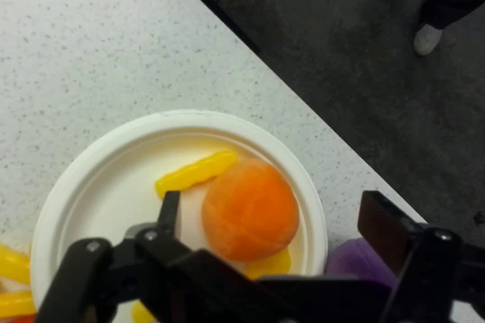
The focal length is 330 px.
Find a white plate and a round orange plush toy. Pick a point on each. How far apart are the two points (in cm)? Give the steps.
White plate: pixel (103, 200), depth: about 18.9 cm
Round orange plush toy: pixel (249, 206), depth: about 16.1 cm
Difference across the image: about 7.9 cm
Depth difference = 18.9 - 16.1 = 2.8 cm
Distance = sqrt(difference across the image^2 + depth difference^2) = sqrt(7.9^2 + 2.8^2) = 8.4 cm
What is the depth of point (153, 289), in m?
0.118
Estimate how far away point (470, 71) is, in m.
1.294
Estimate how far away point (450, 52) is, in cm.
127.0
